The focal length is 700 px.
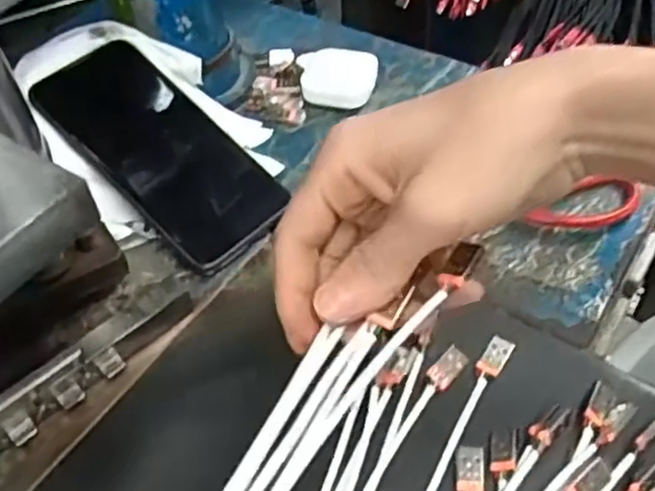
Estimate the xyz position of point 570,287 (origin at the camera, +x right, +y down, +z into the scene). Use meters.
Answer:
(0.131, 0.023, 0.378)

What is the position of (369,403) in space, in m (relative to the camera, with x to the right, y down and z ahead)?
(0.020, 0.075, 0.331)

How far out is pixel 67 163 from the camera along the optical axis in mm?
413

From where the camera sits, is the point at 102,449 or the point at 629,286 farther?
the point at 629,286

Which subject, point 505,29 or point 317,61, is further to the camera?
point 505,29

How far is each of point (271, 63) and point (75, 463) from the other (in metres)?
0.314

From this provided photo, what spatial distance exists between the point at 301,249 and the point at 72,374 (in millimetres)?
148

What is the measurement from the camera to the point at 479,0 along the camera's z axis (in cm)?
65.5

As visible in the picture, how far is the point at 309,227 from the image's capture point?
0.272 meters

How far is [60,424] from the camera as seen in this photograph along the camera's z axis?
1.151 feet

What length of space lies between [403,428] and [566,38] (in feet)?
1.378

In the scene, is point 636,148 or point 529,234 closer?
point 636,148

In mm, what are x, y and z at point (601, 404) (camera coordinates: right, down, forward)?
(129, 75, 328)

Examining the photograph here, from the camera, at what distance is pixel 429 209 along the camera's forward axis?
247 mm

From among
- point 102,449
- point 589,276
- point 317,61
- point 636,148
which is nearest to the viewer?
point 636,148

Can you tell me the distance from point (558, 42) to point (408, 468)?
436 millimetres

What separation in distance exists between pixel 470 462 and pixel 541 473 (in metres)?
0.031

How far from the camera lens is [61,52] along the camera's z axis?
0.438 meters

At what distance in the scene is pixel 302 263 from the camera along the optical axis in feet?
0.905

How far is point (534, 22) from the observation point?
0.653 m

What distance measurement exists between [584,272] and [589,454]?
0.360 feet

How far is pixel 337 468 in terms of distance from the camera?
31.2 centimetres

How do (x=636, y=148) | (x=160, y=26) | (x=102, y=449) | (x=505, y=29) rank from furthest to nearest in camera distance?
(x=505, y=29)
(x=160, y=26)
(x=102, y=449)
(x=636, y=148)
